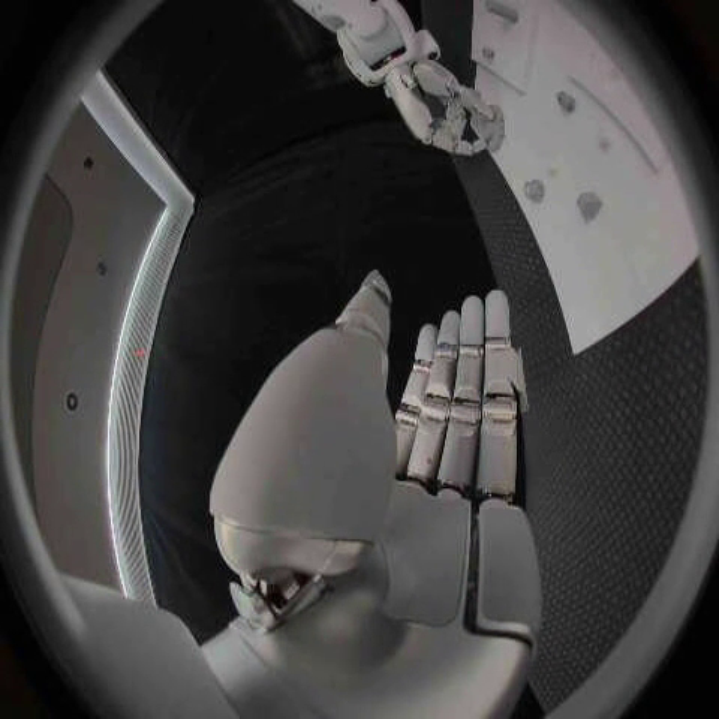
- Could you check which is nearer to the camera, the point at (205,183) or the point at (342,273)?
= point at (342,273)
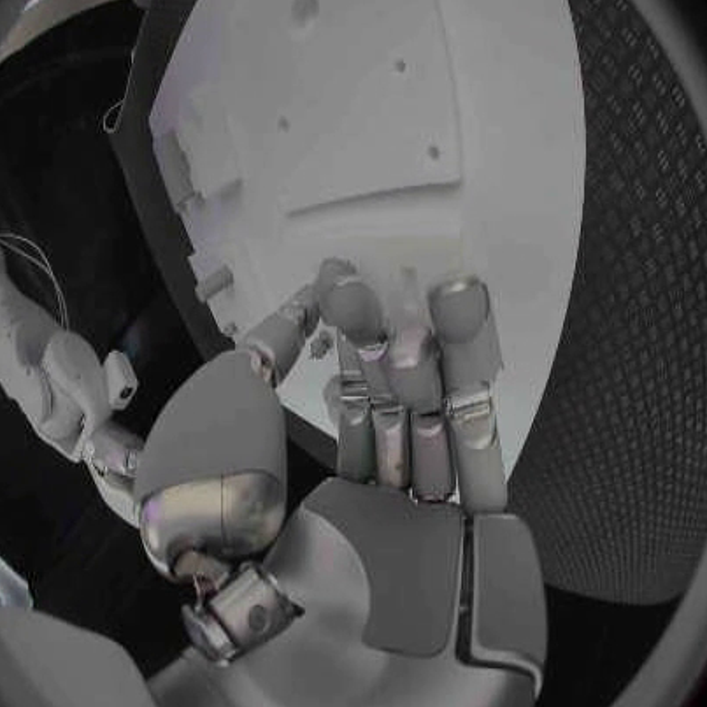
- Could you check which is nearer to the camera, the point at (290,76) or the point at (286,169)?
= point at (290,76)
